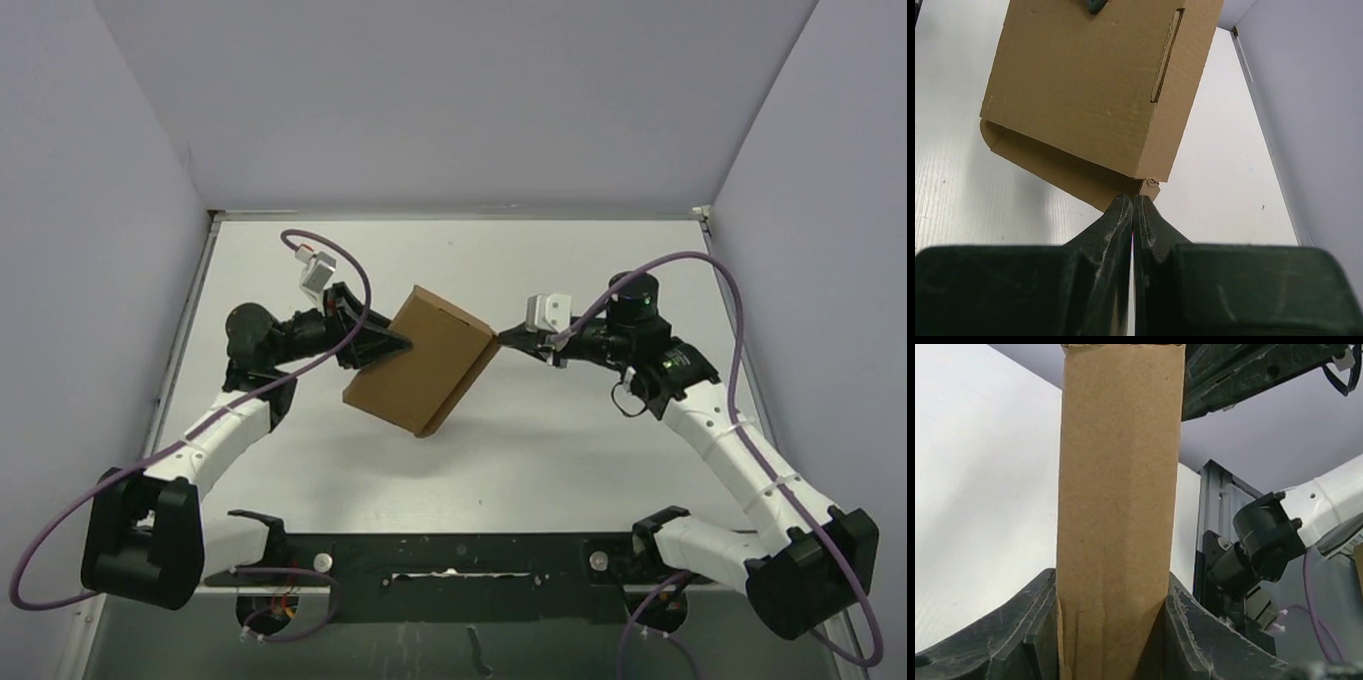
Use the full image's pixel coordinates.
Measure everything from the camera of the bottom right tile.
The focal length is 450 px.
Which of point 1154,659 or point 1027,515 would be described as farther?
point 1027,515

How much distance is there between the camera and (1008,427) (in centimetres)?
63.4

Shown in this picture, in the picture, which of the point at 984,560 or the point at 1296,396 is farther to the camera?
the point at 1296,396

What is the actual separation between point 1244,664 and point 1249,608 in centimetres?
59.6

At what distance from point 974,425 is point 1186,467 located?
426 mm

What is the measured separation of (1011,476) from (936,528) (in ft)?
0.447

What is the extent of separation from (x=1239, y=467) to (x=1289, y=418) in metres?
0.130

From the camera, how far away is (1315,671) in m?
0.034

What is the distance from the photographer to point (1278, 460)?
852mm

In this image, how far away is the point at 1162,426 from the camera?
112 millimetres

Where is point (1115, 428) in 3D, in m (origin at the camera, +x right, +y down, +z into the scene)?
(-0.006, -0.020, 0.111)

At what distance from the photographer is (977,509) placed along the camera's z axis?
503 mm

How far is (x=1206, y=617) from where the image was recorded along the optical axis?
9.9 centimetres

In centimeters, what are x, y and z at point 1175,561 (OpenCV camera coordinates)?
(5.1, 7.0, 63.6)

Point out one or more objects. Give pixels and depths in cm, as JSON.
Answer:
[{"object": "box", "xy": [1116, 476], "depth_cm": 11.2}]

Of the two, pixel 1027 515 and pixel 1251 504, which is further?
pixel 1251 504

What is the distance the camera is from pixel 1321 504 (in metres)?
0.539

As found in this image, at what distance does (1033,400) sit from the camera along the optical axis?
71.6 cm
